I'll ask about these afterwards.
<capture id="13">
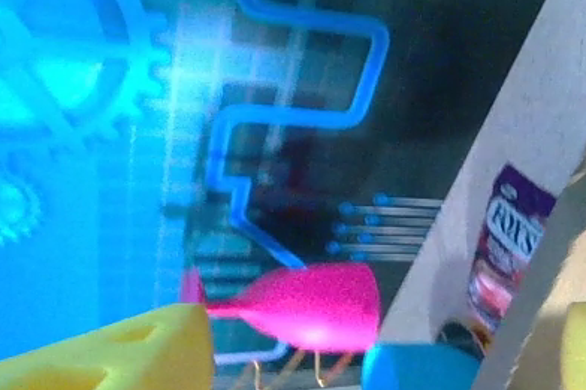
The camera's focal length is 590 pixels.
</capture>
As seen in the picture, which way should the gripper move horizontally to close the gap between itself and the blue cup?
right
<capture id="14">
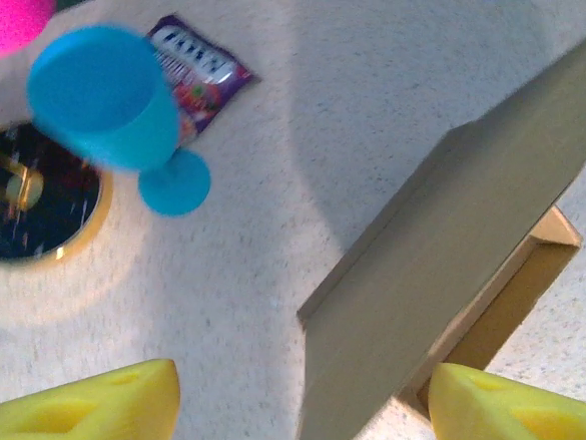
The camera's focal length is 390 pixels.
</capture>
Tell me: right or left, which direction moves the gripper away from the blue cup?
right
